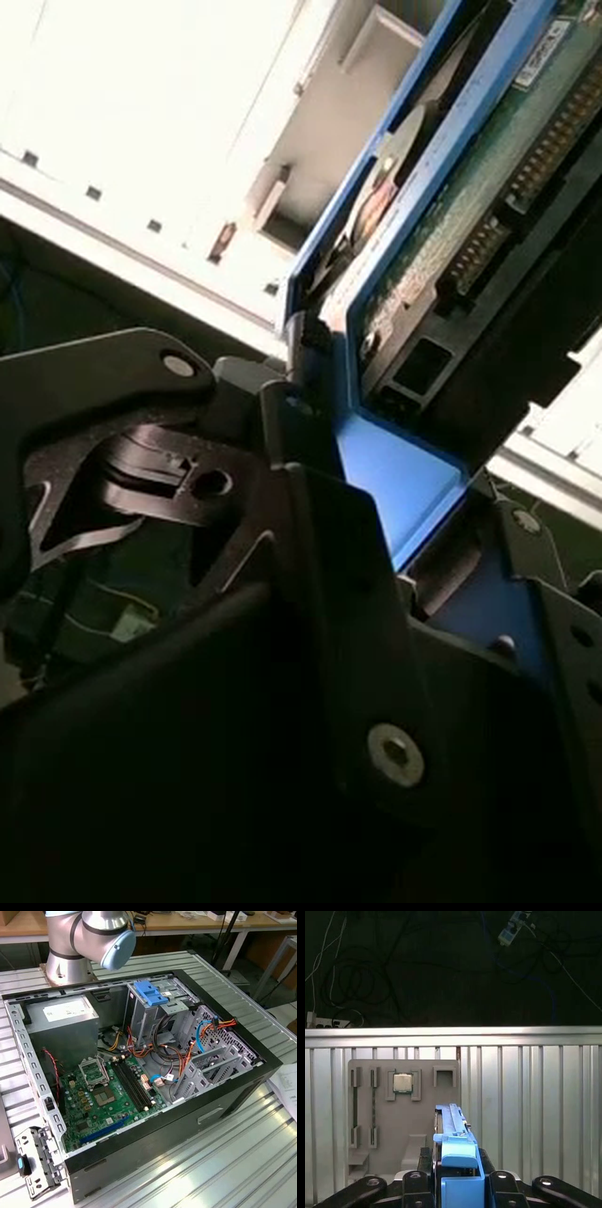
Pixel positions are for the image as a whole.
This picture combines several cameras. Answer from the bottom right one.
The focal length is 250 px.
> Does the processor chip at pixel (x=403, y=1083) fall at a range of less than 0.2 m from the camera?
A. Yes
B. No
B
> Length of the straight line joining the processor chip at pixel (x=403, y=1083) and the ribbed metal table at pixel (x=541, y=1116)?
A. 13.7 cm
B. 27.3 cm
B
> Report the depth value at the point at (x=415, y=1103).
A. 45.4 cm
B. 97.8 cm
A
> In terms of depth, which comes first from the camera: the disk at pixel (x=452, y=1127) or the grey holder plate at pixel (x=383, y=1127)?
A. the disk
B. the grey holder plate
A
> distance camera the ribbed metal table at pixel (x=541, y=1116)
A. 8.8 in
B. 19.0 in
B
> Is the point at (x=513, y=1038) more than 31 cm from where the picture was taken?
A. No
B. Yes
B
